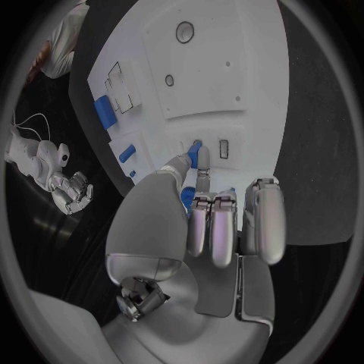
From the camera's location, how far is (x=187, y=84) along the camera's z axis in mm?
98

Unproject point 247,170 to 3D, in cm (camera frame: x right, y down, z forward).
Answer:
(9.3, -1.3, 13.3)

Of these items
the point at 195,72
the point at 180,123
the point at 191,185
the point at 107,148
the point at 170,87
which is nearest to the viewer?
the point at 195,72

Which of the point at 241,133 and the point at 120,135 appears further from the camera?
the point at 120,135

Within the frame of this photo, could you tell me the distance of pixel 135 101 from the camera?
13.5cm

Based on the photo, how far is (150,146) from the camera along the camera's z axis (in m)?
0.194

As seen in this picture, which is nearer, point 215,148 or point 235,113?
point 235,113

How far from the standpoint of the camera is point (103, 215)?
2.658 ft

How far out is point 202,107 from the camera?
10.8 cm

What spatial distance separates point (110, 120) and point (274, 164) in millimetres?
305

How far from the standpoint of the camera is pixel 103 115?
165 millimetres

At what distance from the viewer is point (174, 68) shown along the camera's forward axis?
9.2 centimetres

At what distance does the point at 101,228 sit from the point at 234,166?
1214 mm

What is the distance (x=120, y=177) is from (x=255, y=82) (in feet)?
1.553

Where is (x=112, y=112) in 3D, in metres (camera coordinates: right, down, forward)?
(-0.156, -0.124, 0.177)

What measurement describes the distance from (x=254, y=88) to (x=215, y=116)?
5.3cm

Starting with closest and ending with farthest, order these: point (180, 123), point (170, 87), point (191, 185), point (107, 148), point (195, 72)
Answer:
point (195, 72)
point (170, 87)
point (180, 123)
point (191, 185)
point (107, 148)

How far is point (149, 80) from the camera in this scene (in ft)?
0.386

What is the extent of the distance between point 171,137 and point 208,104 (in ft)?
0.235

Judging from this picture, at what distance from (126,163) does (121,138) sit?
5.9 cm

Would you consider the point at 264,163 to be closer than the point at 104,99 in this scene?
Yes

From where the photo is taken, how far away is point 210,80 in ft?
0.284

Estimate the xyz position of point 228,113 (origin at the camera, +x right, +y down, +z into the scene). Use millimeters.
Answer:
(53, -65, 105)
